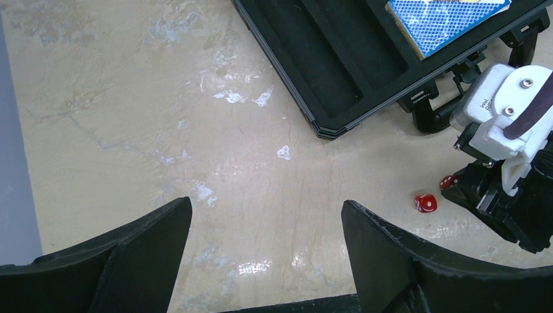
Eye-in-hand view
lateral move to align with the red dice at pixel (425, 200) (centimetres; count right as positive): 17
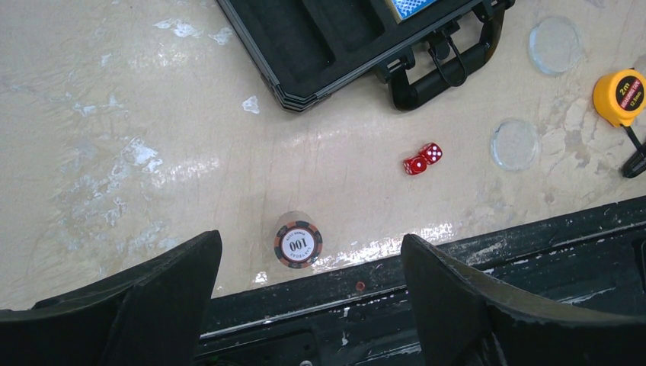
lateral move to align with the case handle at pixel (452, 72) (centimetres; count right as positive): 13
